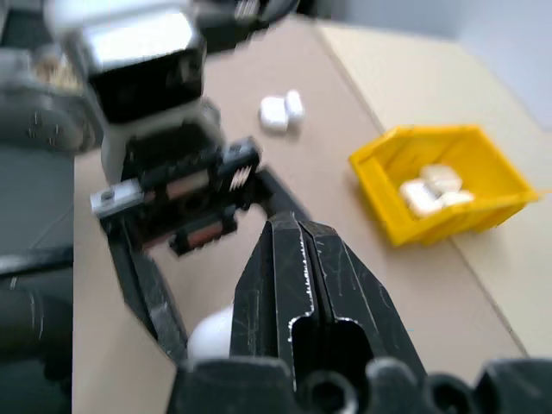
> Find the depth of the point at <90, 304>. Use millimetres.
~248 mm
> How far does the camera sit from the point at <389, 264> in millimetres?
~344 mm
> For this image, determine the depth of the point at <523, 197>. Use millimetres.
~348 mm
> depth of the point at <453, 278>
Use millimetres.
~357 mm
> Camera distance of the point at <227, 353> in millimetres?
~80 mm
